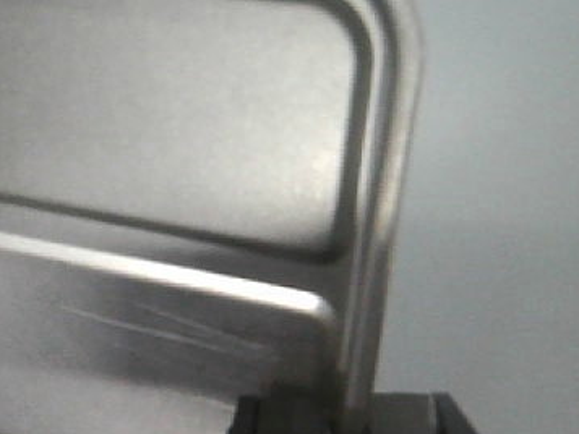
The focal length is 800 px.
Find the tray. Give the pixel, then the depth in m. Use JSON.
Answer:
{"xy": [94, 97], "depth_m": 0.129}

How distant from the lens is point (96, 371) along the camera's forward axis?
13.1cm

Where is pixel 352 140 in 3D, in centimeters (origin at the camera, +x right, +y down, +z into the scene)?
(0.9, -1.1, 11.7)

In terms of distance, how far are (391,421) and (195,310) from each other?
3.6 cm

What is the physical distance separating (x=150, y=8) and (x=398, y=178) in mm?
46

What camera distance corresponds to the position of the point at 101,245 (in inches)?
5.12

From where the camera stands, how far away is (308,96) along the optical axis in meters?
0.12

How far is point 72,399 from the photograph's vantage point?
13.4 cm

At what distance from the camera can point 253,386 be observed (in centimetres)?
12.2

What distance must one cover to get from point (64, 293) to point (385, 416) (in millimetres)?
55

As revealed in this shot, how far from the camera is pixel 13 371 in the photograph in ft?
0.44

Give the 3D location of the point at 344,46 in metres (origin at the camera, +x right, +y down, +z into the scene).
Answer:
(0.008, -0.025, 0.115)

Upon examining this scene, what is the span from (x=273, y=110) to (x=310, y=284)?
0.03m

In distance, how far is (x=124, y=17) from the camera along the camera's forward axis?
4.93 inches

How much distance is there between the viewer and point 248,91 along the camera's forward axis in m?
0.12
